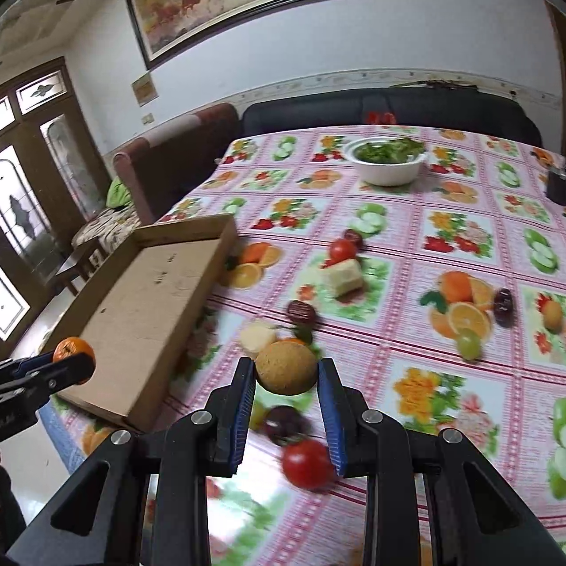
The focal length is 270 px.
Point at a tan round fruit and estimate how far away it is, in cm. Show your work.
Pixel: (288, 371)
Endpoints: (256, 368), (316, 368)
Size in the image = 316 - 256 = 60 px
True size ≈ 2.6 cm
Distance from the camera = focal length · true size / size in the image = 270 · 2.6 / 60 = 11.7 cm
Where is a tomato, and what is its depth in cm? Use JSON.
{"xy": [307, 467], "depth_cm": 13.3}
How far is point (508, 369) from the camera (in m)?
0.16
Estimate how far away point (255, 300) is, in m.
0.29
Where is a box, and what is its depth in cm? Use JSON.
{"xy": [138, 311], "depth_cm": 30.5}
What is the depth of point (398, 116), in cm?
110.2
